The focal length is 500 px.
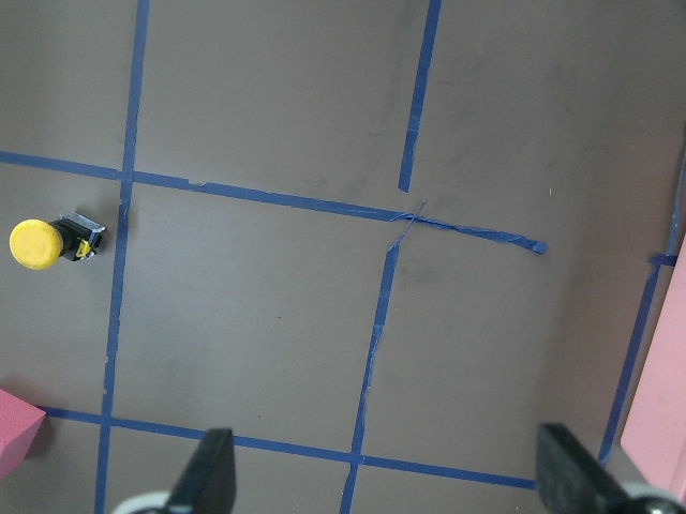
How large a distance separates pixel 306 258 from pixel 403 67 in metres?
0.18

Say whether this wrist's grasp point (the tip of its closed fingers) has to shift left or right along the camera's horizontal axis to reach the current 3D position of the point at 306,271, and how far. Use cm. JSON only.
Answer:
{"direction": "left", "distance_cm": 4.7}

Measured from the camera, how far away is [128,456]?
48.5 centimetres

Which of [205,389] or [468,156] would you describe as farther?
[205,389]

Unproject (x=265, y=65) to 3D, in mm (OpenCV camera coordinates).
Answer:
(-67, -164, 423)

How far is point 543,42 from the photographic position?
1.366 feet

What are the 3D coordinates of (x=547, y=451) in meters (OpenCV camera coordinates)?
(0.056, 0.053, 0.138)

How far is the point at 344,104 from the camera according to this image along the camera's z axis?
1.402ft

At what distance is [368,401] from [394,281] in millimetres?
119

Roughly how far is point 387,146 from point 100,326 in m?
0.31

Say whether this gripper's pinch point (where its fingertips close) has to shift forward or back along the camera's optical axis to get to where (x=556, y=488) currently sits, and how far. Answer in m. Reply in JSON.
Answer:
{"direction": "back", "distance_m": 0.029}

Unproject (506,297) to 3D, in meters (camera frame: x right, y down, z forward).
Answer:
(0.148, 0.035, 0.453)

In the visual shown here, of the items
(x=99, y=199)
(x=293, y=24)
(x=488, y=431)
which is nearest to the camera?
(x=293, y=24)

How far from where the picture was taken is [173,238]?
449 mm

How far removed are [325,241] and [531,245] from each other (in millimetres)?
184

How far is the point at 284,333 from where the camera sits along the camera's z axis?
462mm

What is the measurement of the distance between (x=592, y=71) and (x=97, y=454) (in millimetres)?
576

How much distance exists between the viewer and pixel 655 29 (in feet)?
1.35

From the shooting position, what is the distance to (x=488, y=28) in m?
0.41

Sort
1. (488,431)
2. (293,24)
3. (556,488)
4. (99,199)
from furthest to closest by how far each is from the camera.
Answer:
(488,431), (99,199), (293,24), (556,488)

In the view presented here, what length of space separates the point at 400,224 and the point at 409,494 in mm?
265

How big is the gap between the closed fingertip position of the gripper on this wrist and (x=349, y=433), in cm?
33.5

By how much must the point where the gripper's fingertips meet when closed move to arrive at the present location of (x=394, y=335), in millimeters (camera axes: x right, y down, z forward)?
(35, 13, 300)

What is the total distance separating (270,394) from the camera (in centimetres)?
47.2

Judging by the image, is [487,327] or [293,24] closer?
[293,24]

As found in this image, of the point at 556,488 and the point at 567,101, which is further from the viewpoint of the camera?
the point at 567,101

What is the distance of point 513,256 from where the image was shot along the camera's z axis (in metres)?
0.45
